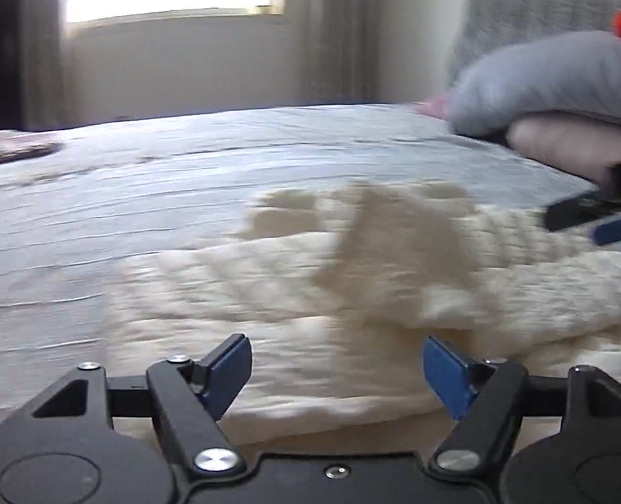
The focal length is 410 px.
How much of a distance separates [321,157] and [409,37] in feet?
6.11

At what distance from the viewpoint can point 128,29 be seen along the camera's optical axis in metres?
2.00

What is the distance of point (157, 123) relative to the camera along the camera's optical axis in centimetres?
126.3

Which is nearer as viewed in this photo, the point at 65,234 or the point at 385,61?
the point at 65,234

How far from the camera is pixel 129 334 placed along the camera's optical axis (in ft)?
0.75

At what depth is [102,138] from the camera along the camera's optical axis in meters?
1.07

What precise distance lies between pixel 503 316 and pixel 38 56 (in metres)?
2.46

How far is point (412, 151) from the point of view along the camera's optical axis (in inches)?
35.21

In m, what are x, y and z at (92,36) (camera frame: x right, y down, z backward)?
(-1.298, -1.240, -1.920)

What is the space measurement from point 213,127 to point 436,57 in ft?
4.88

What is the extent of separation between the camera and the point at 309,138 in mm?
1001

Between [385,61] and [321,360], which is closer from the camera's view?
[321,360]

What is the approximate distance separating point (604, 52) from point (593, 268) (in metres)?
0.66

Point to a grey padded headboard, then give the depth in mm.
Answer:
[594,3], 1015 mm

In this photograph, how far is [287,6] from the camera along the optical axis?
227.2cm

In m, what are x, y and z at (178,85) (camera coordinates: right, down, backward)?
(-0.808, -0.997, -2.247)

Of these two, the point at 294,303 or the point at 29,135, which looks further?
the point at 29,135

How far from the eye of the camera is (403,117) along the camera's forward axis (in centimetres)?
136.8
